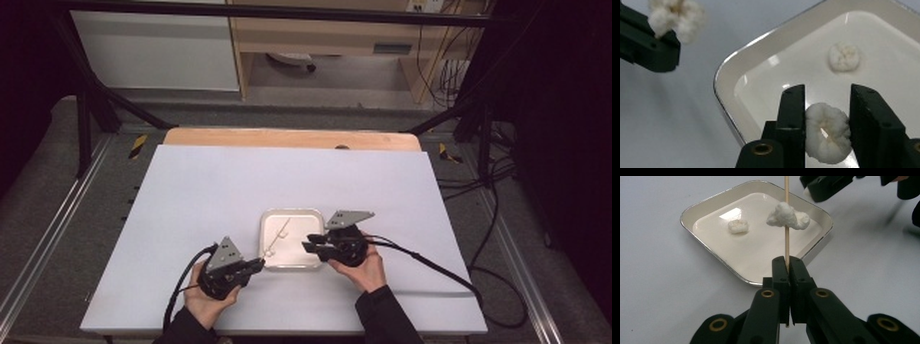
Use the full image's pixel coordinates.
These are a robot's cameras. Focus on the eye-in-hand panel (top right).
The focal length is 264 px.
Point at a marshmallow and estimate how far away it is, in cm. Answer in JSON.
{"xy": [827, 139], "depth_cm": 8.8}
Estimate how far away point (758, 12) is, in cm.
25.2
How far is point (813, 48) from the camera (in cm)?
20.9
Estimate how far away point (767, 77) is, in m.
0.200
